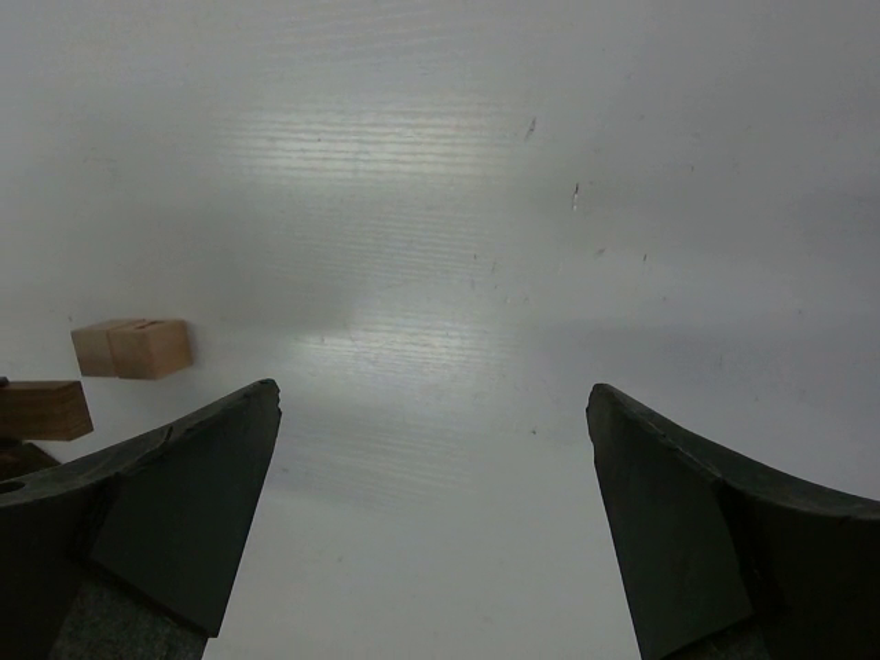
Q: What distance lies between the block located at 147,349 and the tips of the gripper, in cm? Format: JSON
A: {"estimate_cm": 23.5}
